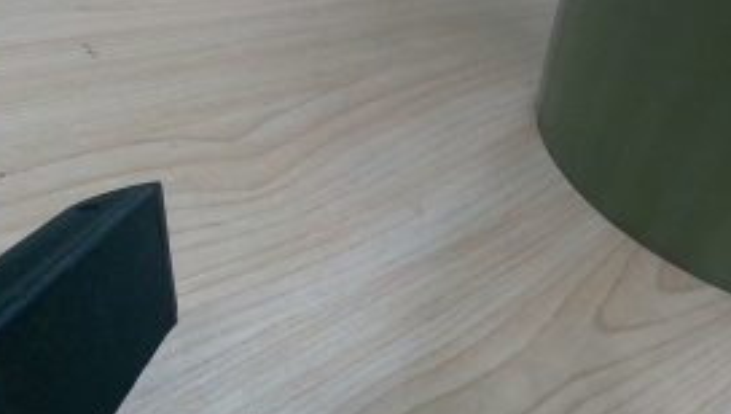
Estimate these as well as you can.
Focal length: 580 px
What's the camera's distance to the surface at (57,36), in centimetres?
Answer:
23.2 centimetres or so.
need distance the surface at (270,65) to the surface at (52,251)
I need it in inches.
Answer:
Just about 6.9 inches.
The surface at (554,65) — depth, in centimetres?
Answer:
Roughly 20.2 centimetres.
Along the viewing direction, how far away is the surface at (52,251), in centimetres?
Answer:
7.0 centimetres from the camera.
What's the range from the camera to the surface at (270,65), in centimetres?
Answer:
Its depth is about 23.3 centimetres.
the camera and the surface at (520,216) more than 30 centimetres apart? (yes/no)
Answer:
No.
